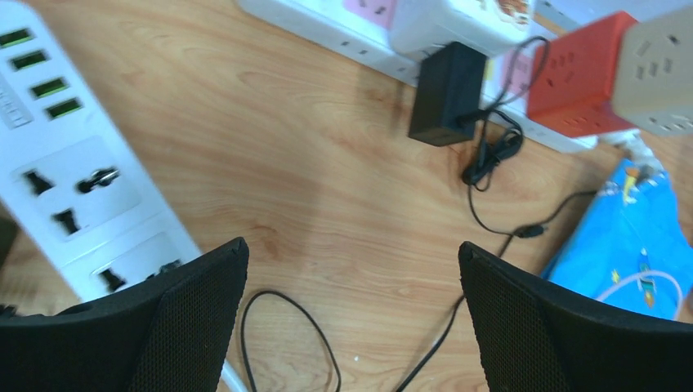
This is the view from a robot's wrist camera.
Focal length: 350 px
Prompt: How long is the black plug located at [446, 94], measured along its longest visible side?
Response: Around 5.7 cm, longest side.

Prompt: Width of the black plug located at [446, 94] please.
Response: Around 3.7 cm, I'd say.

